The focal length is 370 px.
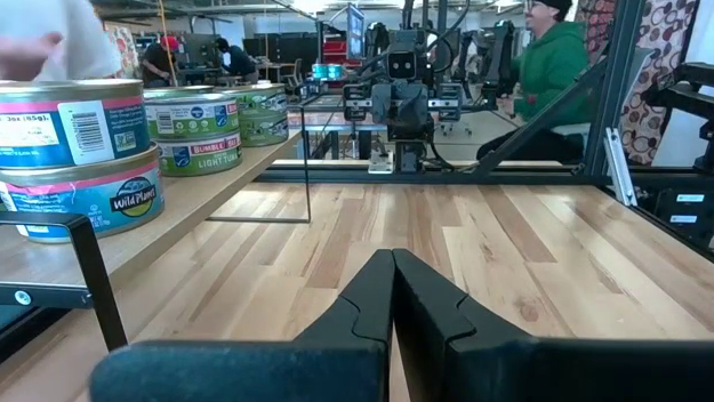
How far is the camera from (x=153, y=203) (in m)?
0.235

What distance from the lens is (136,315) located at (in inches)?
15.08

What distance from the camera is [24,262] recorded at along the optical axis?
191mm

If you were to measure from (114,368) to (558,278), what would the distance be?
47.0 cm

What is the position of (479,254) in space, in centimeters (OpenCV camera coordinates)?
(16.0, 6.9, 48.0)

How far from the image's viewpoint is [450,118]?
0.600m

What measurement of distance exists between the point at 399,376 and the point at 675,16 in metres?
2.972

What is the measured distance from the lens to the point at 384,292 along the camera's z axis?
0.076 meters

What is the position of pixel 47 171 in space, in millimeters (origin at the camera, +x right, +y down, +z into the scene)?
(-161, -15, 192)

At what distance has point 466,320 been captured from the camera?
0.064 metres

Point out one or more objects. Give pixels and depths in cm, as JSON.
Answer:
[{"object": "rough-textured dark bar", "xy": [246, 371], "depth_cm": 3.5}]

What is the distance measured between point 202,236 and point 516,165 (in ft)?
2.100

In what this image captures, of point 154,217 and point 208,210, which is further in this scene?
point 208,210

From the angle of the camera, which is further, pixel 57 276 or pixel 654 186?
pixel 654 186

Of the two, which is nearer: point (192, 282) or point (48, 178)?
point (48, 178)

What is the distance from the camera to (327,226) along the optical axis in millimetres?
576

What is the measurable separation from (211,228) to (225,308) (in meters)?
0.218

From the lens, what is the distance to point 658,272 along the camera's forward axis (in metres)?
0.425
